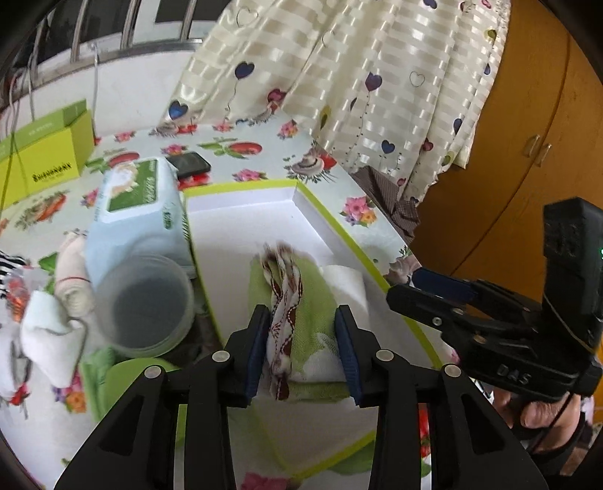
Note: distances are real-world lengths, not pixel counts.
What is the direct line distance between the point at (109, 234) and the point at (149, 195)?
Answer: ~4.8 cm
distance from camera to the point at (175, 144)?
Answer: ~37.5 cm
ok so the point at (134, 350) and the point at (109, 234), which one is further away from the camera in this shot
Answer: the point at (109, 234)
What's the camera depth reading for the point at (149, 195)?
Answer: ~16.3 cm
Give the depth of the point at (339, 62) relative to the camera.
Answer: ~43.5 cm
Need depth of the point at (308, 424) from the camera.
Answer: ~13.4 cm
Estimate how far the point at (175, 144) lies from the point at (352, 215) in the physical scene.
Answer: ~36.3 cm
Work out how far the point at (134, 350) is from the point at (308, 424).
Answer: ~12.6 cm
